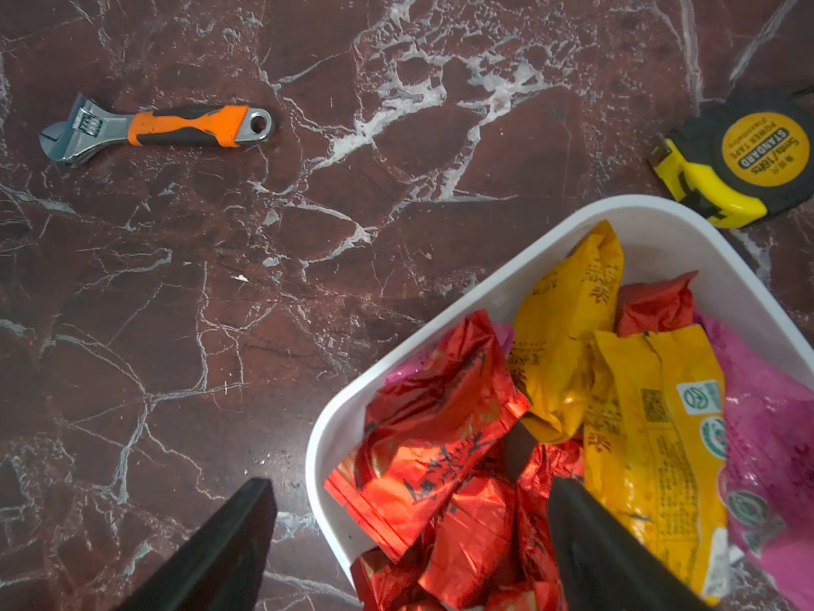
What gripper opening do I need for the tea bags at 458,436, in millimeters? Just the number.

59

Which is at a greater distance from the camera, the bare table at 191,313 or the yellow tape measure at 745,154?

bare table

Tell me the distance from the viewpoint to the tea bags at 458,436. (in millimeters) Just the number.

174

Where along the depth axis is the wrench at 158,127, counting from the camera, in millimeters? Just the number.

269

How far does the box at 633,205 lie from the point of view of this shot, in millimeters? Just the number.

173

